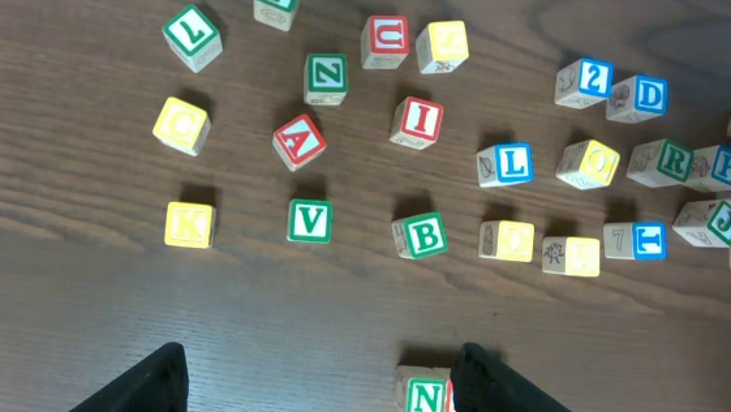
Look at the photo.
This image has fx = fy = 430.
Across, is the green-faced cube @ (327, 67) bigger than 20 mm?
yes
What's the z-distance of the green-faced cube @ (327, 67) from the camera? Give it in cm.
31.6
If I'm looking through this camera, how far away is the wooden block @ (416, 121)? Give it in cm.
32.3
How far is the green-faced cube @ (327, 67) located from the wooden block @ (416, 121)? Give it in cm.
7.9
